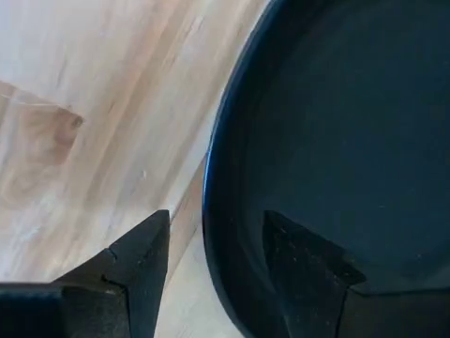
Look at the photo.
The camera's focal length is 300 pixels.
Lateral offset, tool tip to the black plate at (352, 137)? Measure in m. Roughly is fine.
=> 0.05 m right to line up with the black plate at (352, 137).
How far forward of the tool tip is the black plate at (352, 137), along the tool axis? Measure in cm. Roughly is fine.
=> 2 cm.
